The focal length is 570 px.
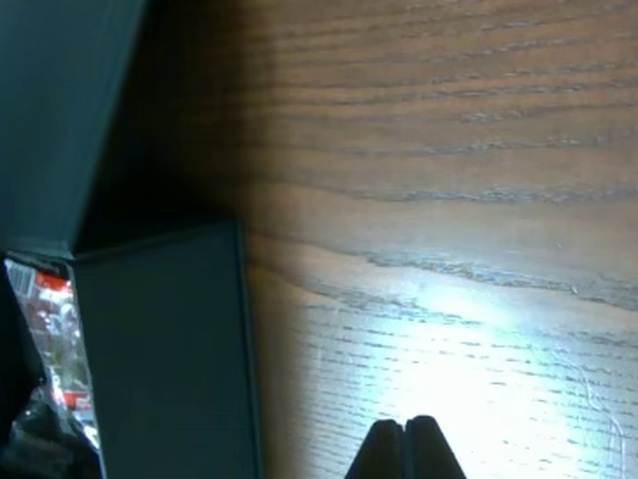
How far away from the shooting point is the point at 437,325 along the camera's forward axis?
0.703ft

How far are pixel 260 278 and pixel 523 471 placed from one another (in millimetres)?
137

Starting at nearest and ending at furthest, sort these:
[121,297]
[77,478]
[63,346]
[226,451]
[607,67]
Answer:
[607,67] < [121,297] < [226,451] < [63,346] < [77,478]

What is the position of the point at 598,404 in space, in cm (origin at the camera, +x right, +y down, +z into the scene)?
(9.6, 5.7, 18.4)

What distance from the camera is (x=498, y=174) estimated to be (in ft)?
0.618

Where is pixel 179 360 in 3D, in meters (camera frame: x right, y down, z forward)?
(-0.055, 0.049, 0.238)

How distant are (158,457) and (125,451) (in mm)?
17

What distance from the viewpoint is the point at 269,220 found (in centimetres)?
25.2

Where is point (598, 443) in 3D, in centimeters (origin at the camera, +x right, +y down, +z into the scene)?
(9.8, 7.1, 18.6)

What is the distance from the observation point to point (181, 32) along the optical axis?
0.849 feet

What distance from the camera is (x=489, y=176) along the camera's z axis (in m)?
0.191

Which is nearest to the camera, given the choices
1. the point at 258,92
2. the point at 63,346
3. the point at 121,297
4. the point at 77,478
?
the point at 121,297

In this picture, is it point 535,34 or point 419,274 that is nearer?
point 535,34

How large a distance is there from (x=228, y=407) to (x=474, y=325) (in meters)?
0.122

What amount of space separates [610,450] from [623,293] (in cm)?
5.7

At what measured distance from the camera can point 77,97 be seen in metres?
0.221

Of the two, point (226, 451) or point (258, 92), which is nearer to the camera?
point (258, 92)

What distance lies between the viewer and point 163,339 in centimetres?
23.0

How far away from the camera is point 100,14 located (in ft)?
0.742

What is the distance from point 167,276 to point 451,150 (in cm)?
11.7

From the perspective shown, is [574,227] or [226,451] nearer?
[574,227]

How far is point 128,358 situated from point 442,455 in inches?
6.61

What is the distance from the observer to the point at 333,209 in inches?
9.10
